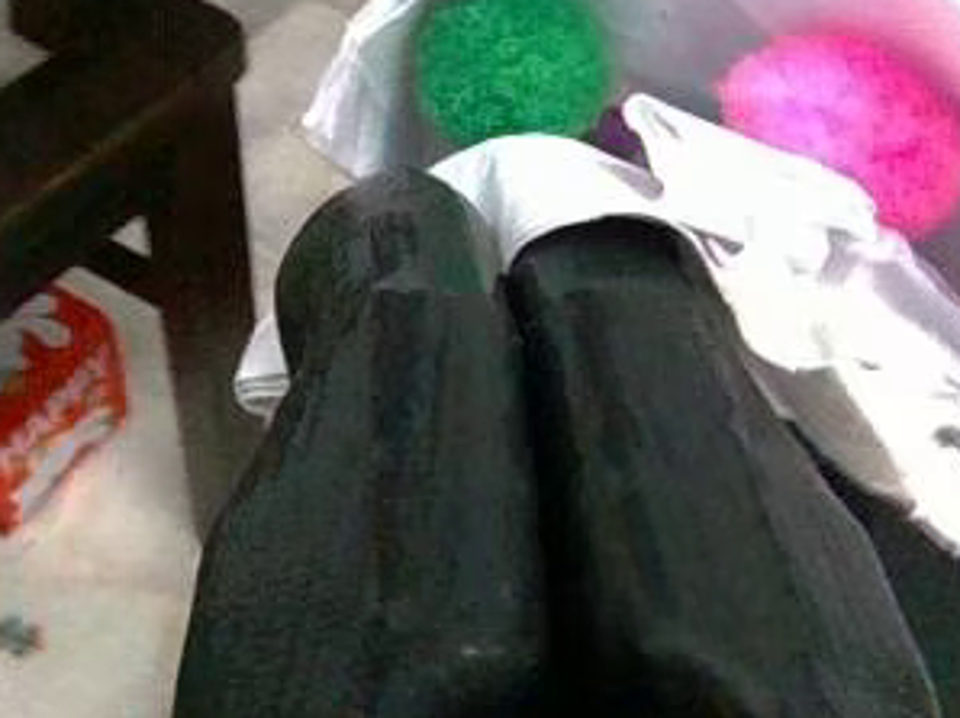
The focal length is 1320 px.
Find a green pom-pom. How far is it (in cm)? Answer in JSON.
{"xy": [510, 56], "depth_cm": 11.9}
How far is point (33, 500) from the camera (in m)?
0.876
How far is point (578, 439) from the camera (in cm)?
6.7
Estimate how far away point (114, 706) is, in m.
0.797
